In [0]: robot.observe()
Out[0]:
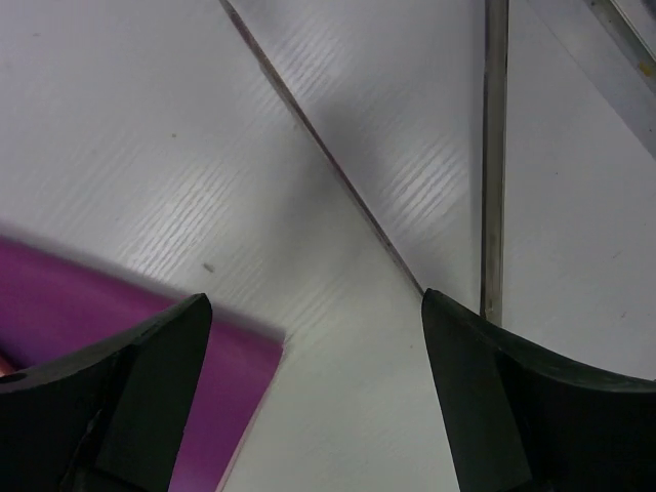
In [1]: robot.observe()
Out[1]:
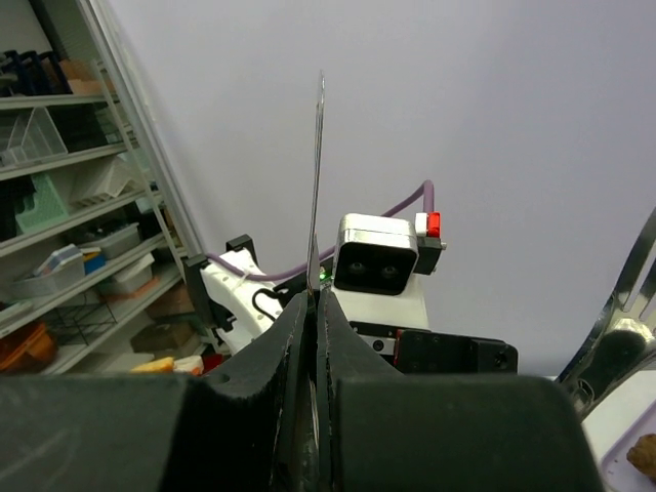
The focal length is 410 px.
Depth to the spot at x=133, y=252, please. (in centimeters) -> 237.5
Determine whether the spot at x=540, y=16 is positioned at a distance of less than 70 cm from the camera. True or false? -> true
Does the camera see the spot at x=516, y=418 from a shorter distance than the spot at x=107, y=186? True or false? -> true
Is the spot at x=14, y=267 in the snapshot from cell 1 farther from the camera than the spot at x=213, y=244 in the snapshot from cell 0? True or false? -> true
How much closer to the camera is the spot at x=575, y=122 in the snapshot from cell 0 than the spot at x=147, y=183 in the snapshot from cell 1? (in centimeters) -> 229.5
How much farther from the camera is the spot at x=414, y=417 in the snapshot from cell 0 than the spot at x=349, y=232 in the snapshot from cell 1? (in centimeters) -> 3.4
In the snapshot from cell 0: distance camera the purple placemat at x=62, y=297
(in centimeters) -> 20.6
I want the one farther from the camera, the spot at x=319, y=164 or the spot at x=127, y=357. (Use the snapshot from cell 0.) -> spot at x=319, y=164
